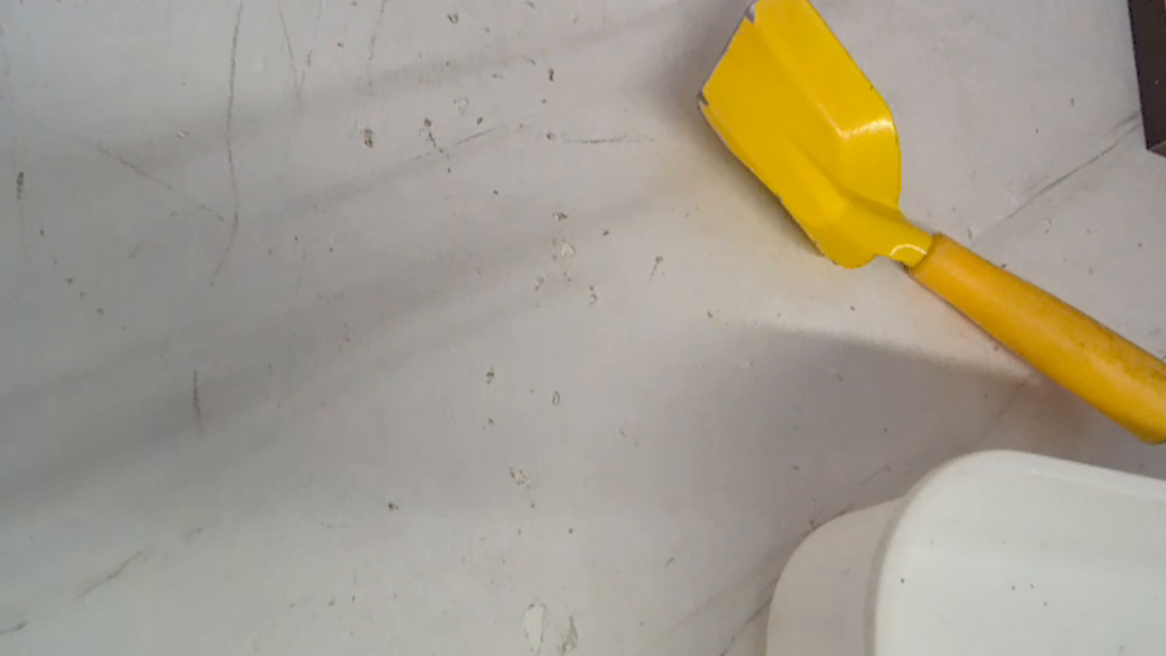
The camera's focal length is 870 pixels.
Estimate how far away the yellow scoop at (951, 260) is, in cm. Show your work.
True size ≈ 18.4 cm
Endpoints: (730, 43), (1111, 418)
Size in the image = √((1111 − 730)² + (418 − 43)²) = 535 px
Distance = focal length × true size / size in the image = 870 × 18.4 / 535 = 29.9 cm
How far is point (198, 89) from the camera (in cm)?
25.3
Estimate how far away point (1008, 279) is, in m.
0.30
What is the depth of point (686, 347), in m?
0.28
